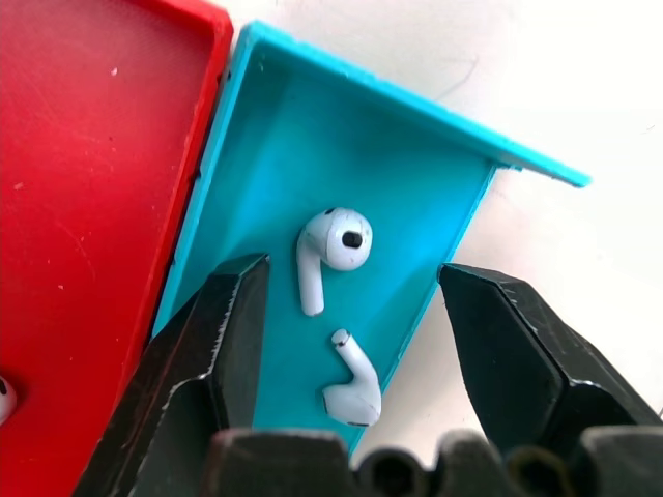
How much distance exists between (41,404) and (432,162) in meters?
0.12

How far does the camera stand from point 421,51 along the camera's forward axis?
96 millimetres

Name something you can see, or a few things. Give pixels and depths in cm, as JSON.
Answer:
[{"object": "teal tray", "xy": [414, 186], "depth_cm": 10.3}]

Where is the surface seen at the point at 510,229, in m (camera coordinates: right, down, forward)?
(0.052, -0.006, 0.114)

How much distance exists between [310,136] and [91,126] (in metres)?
0.05

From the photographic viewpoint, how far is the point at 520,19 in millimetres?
98

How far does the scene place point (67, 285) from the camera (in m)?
0.10

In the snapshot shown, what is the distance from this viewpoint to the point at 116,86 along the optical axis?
85 millimetres

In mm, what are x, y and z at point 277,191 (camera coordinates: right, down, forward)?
(-11, -14, 97)

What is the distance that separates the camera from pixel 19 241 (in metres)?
0.09

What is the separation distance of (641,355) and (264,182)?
0.14 m

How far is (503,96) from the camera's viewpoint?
103 mm

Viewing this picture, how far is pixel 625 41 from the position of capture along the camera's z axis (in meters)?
0.10

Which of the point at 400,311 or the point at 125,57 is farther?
the point at 400,311

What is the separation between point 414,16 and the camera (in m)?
0.09
